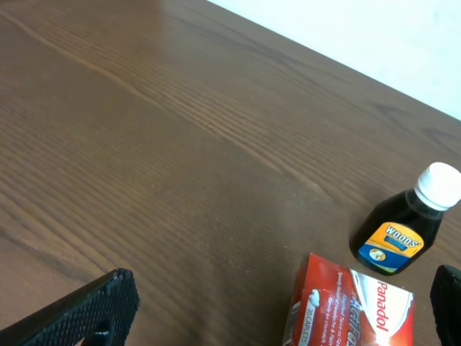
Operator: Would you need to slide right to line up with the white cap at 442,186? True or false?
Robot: true
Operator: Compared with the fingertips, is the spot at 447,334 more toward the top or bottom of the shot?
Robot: bottom
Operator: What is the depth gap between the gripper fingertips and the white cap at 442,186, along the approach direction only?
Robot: 117 mm
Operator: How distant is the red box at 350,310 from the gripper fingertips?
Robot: 142 mm
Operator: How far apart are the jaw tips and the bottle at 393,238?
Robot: 182 mm
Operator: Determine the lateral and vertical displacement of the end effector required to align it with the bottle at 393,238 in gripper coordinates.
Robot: right by 93 mm and down by 85 mm
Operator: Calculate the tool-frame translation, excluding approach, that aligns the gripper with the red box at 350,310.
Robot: right by 50 mm and down by 106 mm
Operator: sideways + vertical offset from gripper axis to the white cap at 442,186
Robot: right by 114 mm and down by 30 mm
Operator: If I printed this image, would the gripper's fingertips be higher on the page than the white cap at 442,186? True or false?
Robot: false
